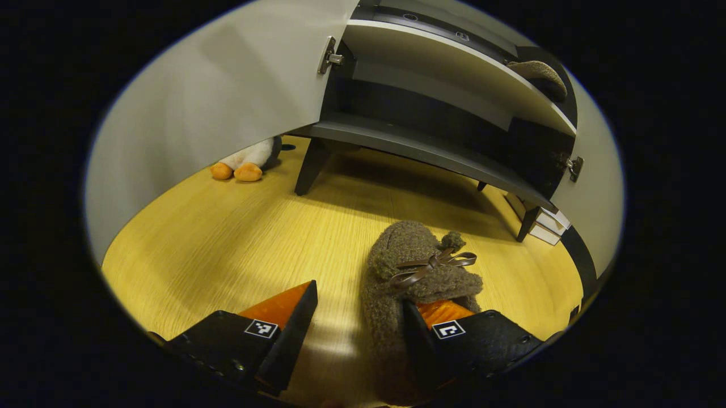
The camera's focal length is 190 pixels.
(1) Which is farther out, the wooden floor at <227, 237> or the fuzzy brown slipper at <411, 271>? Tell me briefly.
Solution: Probably the wooden floor.
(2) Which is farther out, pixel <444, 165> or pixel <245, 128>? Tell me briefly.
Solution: Probably pixel <444, 165>.
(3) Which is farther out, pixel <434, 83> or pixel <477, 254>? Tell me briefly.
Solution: Probably pixel <434, 83>.
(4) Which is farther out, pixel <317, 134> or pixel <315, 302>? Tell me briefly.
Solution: Probably pixel <317, 134>.
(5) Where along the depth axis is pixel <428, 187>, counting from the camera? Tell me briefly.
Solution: 13.0 inches or so.
